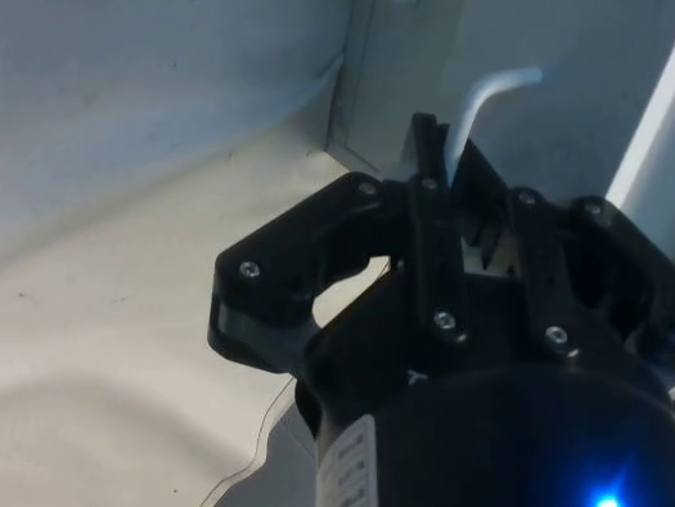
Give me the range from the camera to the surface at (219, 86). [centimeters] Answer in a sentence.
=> The distance from the camera to the surface at (219, 86) comes out to 51.9 centimeters.
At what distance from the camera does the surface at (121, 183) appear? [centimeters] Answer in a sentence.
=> The z-distance from the camera to the surface at (121, 183) is 51.1 centimeters.
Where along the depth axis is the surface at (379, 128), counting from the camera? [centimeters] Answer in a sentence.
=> The surface at (379, 128) has a depth from the camera of 57.2 centimeters.
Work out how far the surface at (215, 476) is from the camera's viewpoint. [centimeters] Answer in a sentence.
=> Looking through the camera, the surface at (215, 476) is about 77.5 centimeters away.
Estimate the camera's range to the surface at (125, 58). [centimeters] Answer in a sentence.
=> From the viewpoint of this photo, the surface at (125, 58) is 46.6 centimeters away.
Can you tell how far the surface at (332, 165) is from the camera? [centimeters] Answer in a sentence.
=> In camera coordinates, the surface at (332, 165) has a depth of 63.4 centimeters.
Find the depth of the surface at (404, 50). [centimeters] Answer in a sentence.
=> The photo places the surface at (404, 50) at a depth of 53.2 centimeters.
